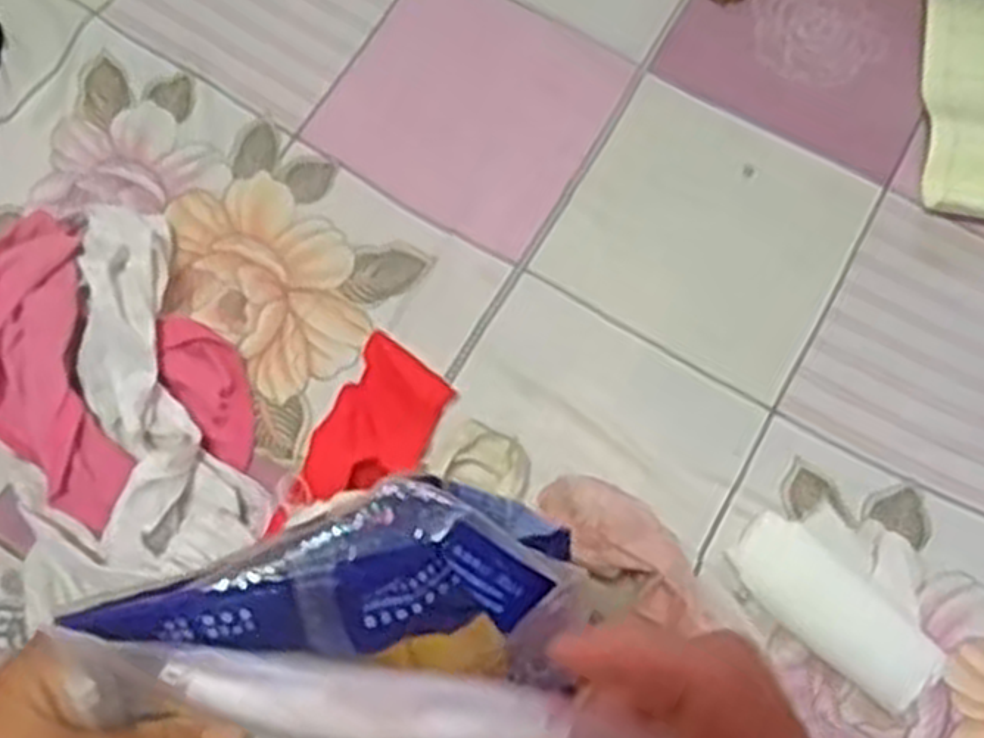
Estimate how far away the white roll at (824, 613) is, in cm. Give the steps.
Edges: (745, 529), (931, 686)
Real size ≈ 15.1 cm
Size in pixels = sqrt((931 - 745)^2 + (686 - 529)^2) = 243 px
Focal length ≈ 1150 px
Depth = focal length * real size / size in pixels = 1150 * 15.1 / 243 = 71.5 cm
